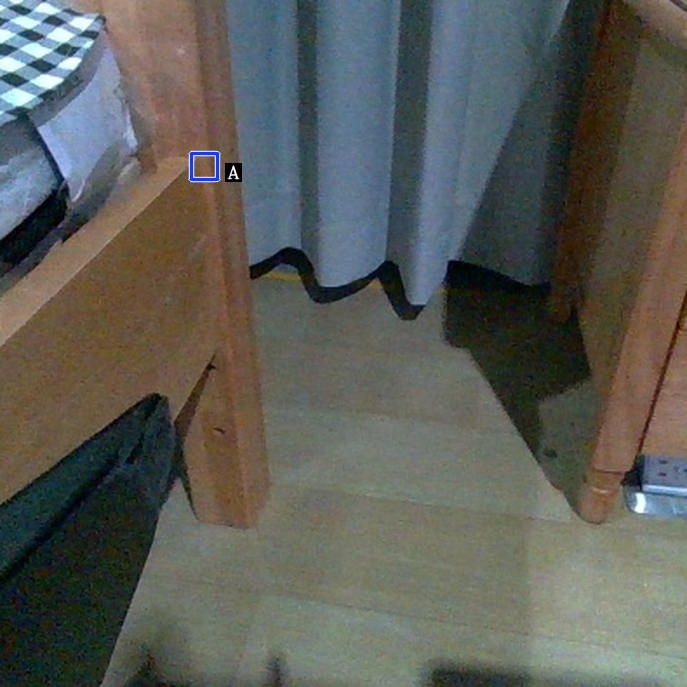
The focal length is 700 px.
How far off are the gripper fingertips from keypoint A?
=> 0.406 meters
